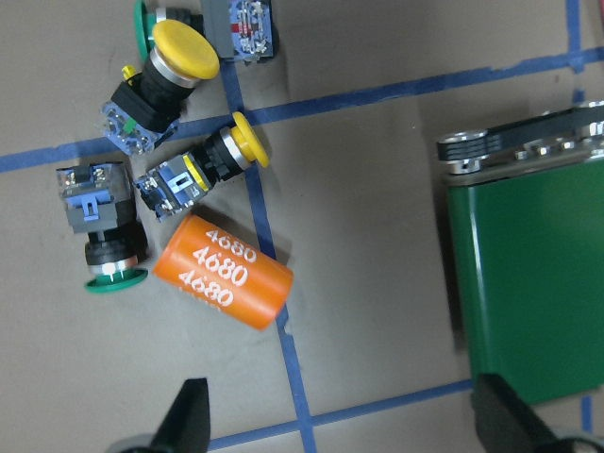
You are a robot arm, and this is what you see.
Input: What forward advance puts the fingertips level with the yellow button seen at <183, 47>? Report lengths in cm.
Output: 8.2 cm.
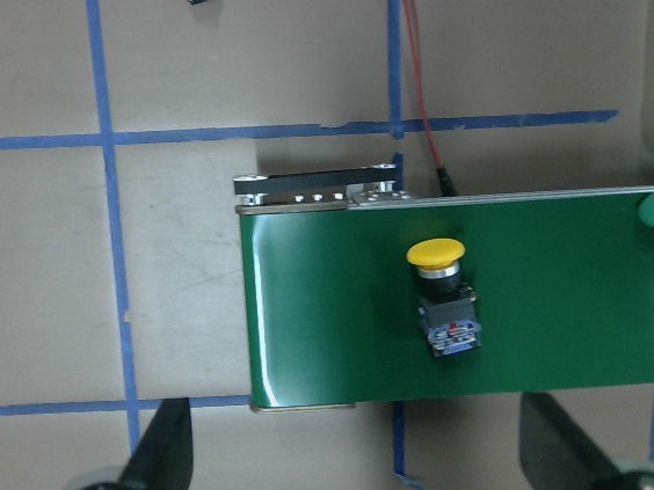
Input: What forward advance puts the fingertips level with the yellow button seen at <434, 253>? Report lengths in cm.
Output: 21.9 cm.
